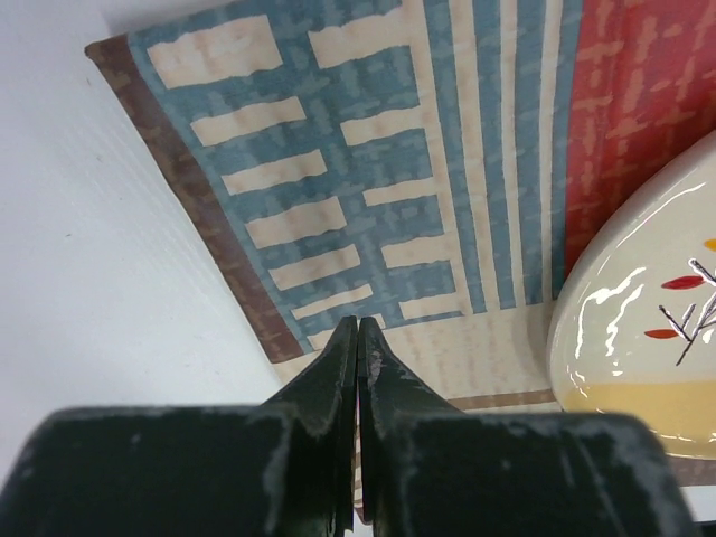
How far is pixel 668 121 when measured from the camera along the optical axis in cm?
12.9

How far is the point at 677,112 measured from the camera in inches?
5.02

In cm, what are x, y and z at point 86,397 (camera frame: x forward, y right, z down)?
(22.6, -14.6, 6.8)

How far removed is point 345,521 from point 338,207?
0.323 feet

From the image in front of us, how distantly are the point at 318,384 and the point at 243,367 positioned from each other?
0.433ft

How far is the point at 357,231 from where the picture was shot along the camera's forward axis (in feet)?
0.513

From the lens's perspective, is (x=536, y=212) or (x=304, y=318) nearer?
(x=536, y=212)

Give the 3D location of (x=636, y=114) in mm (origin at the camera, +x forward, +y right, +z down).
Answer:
(128, 80, -45)

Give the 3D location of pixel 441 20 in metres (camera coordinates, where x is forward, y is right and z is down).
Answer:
(0.108, 0.019, -0.061)

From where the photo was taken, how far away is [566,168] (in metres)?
0.140

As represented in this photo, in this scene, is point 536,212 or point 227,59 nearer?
point 227,59

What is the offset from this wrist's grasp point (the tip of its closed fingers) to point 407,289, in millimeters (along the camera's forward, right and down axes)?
(27, 20, -11)

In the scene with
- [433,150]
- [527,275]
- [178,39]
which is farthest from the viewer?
[527,275]

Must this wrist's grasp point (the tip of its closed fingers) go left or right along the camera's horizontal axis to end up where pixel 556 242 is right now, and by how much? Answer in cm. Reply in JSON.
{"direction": "right", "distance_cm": 7.3}

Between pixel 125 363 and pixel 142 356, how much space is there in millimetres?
12

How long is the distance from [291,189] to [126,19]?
6.3 cm

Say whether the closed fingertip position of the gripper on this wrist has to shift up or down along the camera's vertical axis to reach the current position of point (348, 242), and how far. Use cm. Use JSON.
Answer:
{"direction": "up", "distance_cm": 2.8}

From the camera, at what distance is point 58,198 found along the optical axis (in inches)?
5.85

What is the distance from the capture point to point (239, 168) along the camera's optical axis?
0.137 meters

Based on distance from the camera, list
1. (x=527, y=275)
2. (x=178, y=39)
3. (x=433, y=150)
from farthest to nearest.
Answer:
(x=527, y=275) → (x=433, y=150) → (x=178, y=39)

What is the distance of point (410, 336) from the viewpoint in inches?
7.62

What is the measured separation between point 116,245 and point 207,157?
5.8 cm

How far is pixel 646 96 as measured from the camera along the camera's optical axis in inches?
4.88

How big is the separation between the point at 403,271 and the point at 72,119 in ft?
0.394

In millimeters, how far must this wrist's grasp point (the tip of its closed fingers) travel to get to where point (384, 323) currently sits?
41

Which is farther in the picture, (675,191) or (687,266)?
(687,266)

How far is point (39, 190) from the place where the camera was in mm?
147
